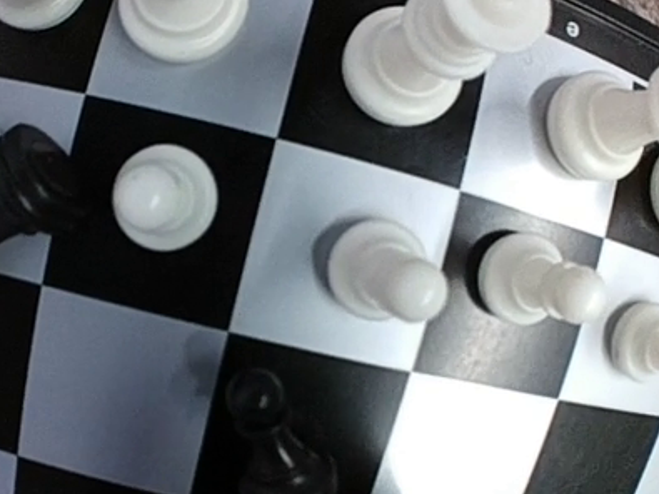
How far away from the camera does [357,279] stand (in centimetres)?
8.4

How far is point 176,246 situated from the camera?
3.27 inches

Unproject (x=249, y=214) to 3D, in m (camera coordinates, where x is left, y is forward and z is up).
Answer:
(0.012, 0.089, 0.005)

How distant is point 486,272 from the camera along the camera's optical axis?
0.305 feet

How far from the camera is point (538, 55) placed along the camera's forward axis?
0.10m

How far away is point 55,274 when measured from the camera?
0.08 meters

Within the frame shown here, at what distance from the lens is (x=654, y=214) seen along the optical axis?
102mm

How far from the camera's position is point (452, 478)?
9.9 cm

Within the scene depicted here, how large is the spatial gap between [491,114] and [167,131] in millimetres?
54

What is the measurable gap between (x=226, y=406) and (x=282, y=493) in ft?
0.06

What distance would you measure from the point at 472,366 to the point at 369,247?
1.23 inches

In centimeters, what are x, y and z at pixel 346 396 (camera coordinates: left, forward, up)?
(-0.3, 9.4, -2.5)

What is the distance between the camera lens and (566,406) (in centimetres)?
10.2

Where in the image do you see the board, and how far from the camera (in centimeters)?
(117, 394), 8.8 centimeters

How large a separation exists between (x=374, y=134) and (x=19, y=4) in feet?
0.20

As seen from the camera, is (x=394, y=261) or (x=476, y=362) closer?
(x=394, y=261)
